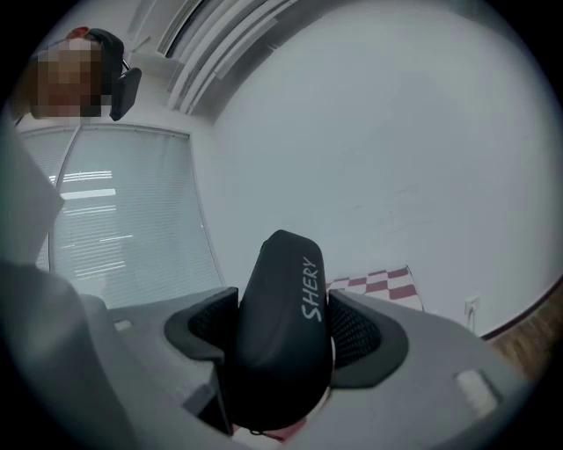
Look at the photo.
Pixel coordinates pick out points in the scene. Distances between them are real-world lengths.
The straight-line distance between the spot at pixel (309,152) and the spot at pixel (168,286) is 111.6 cm.
Checking the spot at pixel (239,208) against the spot at pixel (274,200), the farther from the camera turns out to be the spot at pixel (239,208).
The spot at pixel (172,202) and the spot at pixel (274,200) sit about 73.0 cm from each other.
The scene depth at the spot at pixel (165,238) is 68.3 cm.
The camera sees the spot at pixel (309,152) at a depth of 66.1 cm.
When the spot at pixel (168,286) and the spot at pixel (172,202) are compared by camera distance, the farther is the spot at pixel (172,202).
The depth of the spot at pixel (262,135) is 82.8 cm.
